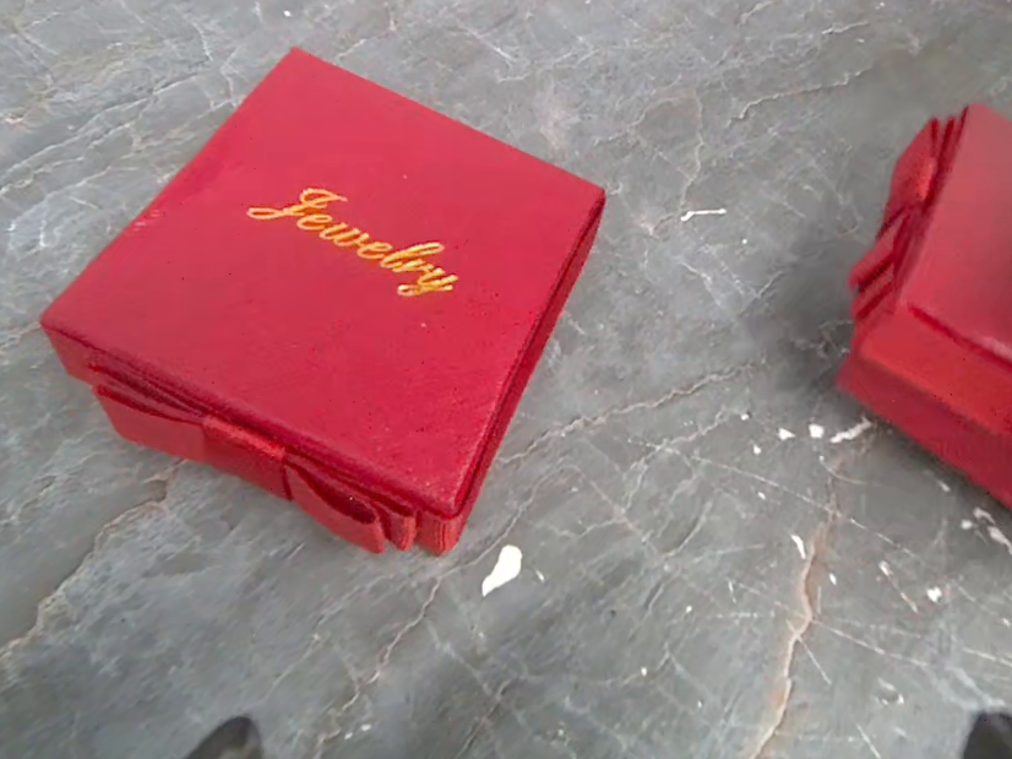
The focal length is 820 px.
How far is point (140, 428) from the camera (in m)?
0.157
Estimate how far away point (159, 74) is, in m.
0.234
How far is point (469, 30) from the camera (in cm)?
27.2
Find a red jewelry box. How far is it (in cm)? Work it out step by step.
Pixel: (305, 334)
Edges: (144, 211), (524, 387)
Size in the image = √((524 − 144)² + (387 − 211)²) = 419 px
True size ≈ 8.4 cm
Distance = focal length × true size / size in the image = 820 × 8.4 / 419 = 16.4 cm
